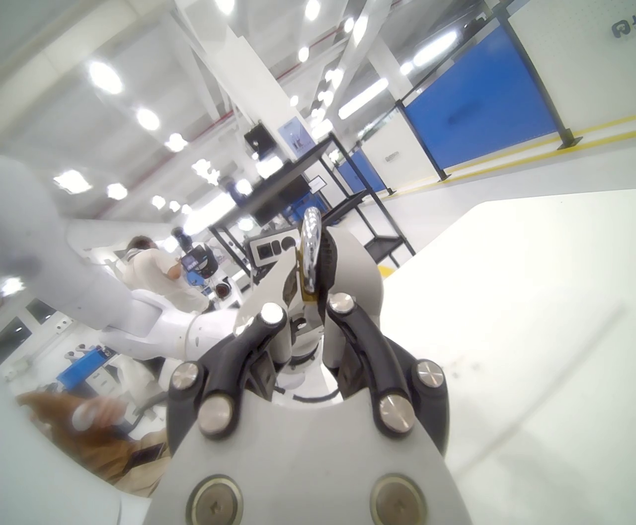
[request] Which is nearer in depth, the surface at (320, 122) or the surface at (434, 359)?
[reply] the surface at (434, 359)
[request] Which is nearer in depth, the surface at (300, 165) or the surface at (483, 72)?
[reply] the surface at (300, 165)
[request] Which is nearer in depth, the surface at (146, 384) or the surface at (104, 471)?
[reply] the surface at (104, 471)
